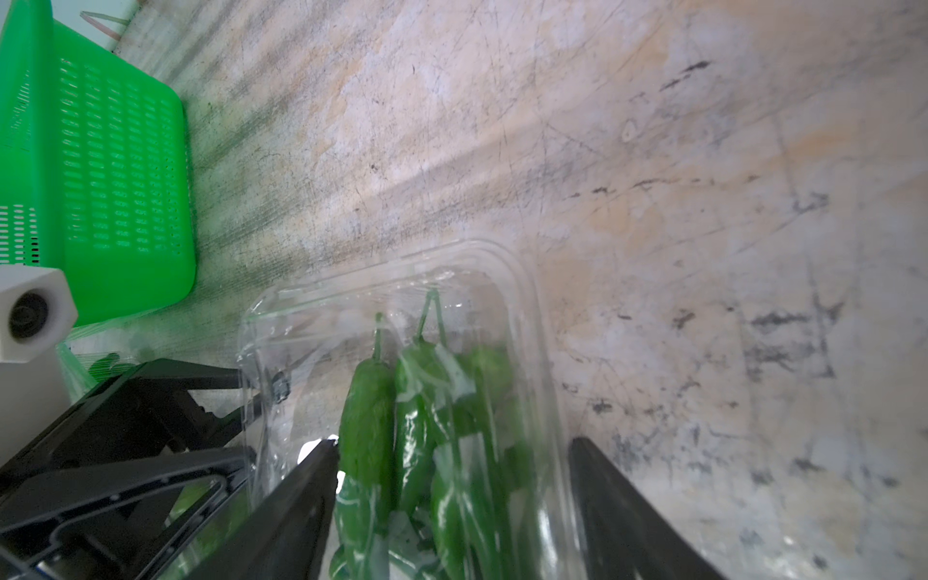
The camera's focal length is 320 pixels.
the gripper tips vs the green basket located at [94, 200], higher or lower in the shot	Lower
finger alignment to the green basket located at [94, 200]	Left 269 mm; up 28 mm
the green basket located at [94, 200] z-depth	241 mm
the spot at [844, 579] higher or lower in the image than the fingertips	Lower
